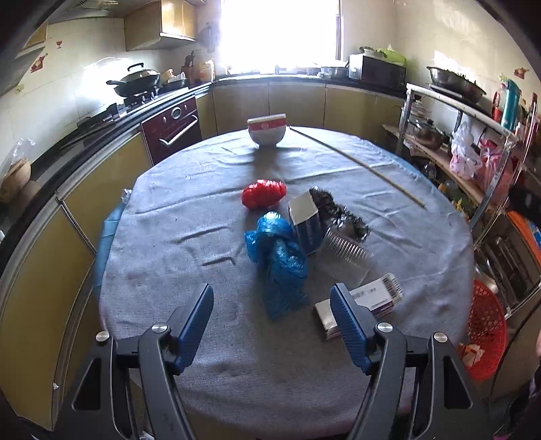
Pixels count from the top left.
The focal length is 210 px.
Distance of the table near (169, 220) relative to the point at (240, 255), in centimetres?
Close to 17.9 cm.

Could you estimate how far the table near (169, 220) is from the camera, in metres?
It's about 0.382 m away.

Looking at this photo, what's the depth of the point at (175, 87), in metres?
Its depth is about 1.320 m.

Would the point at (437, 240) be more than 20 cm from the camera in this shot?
yes

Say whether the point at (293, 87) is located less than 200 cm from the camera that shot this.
yes

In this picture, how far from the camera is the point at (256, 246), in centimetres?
The depth is 26.5 cm.

